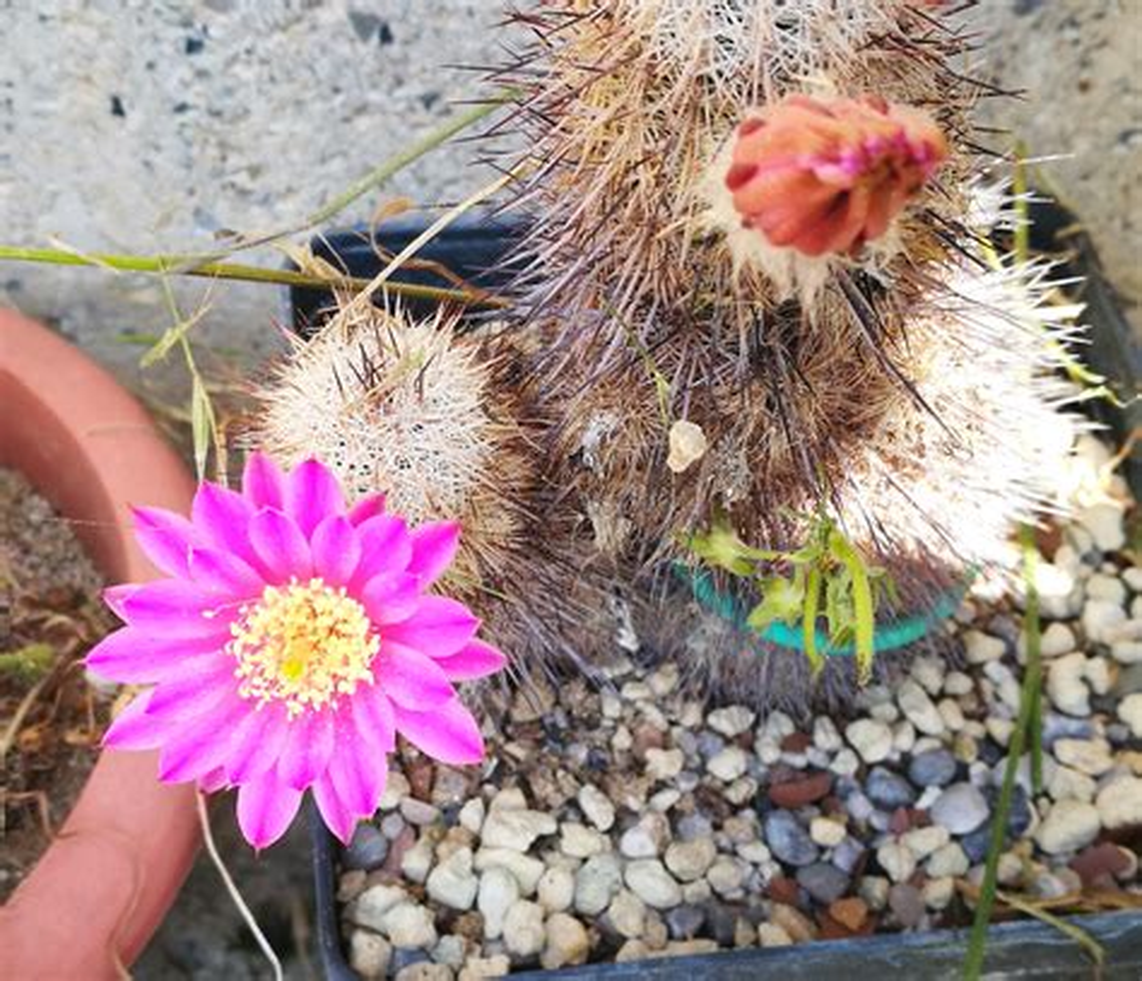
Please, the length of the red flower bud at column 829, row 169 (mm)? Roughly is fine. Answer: 33 mm.
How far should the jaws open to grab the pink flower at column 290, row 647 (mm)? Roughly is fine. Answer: 70 mm.
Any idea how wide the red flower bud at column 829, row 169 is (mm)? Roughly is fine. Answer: 23 mm.
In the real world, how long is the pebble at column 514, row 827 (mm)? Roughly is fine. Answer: 18 mm.
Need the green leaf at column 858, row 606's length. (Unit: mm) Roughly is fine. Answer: 27 mm.
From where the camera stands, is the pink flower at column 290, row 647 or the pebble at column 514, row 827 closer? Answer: The pink flower.
